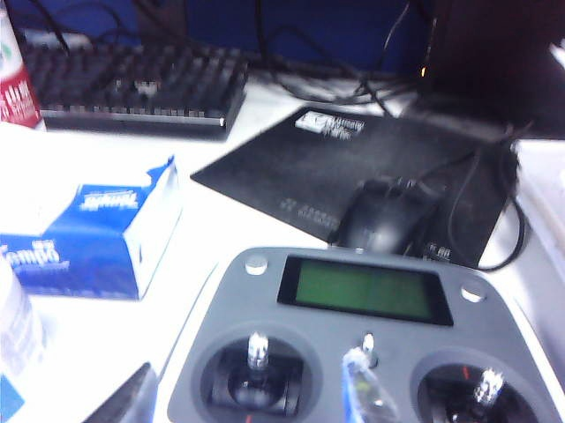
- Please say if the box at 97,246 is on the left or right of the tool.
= left
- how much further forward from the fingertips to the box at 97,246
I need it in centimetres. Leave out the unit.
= 11.8
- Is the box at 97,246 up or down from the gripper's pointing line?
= down
